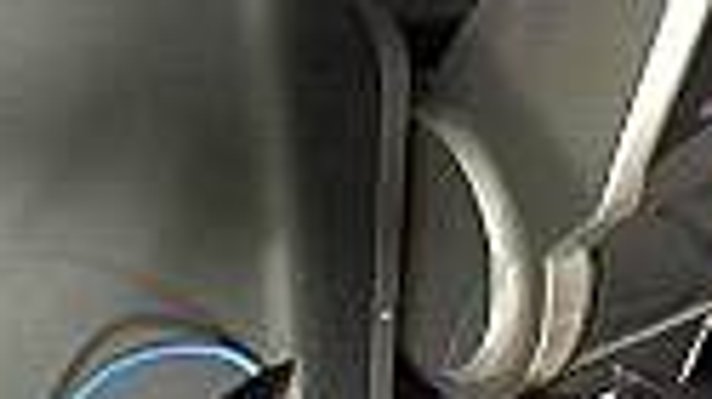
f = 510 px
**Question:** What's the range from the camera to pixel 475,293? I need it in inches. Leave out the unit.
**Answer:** 6.5

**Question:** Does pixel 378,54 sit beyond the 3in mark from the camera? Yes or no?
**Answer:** yes

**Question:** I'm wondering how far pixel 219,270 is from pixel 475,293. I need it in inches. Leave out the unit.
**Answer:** 3.8

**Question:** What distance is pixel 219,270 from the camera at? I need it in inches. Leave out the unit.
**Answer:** 7.8

